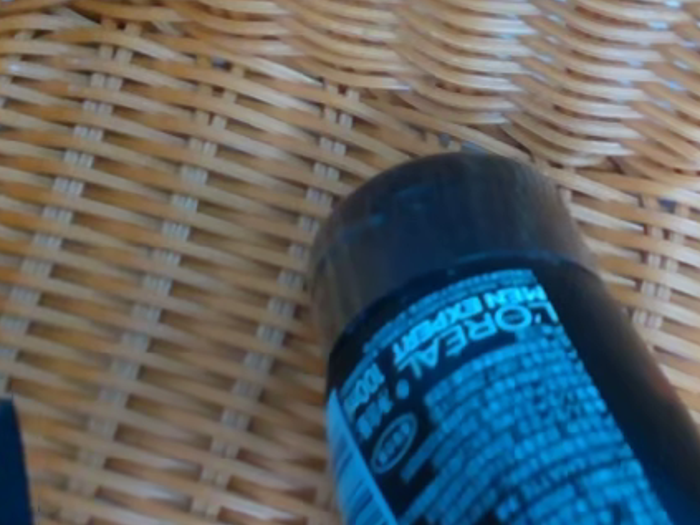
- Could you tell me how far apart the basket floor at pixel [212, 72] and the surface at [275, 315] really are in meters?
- roughly 0.05 m
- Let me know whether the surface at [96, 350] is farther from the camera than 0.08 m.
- yes
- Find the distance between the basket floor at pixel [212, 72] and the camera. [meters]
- roughly 0.20 m
